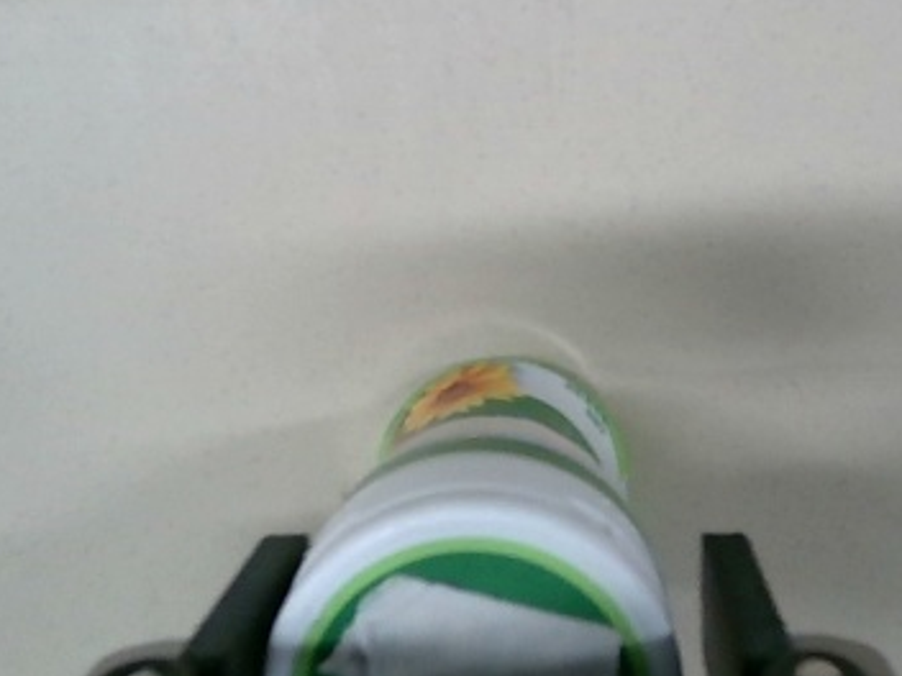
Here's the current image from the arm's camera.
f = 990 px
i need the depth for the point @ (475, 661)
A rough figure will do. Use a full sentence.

Measured from the camera, the point @ (475, 661) is 5 inches away.

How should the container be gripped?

Gently, around its sides

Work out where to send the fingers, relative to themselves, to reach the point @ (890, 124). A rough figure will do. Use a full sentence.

The fingertips will meet the point @ (890, 124) after a gripper-frame move of 3 inches to the right, 3 inches up and 2 inches forward.

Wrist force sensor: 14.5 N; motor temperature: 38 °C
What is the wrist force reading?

The wrist force sensor reads 14.5 N.

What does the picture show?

A white and green cylindrical container with a yellow flower on its label stands on a pale surface between two dark gripper fingers.

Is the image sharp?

No, it's slightly blurry

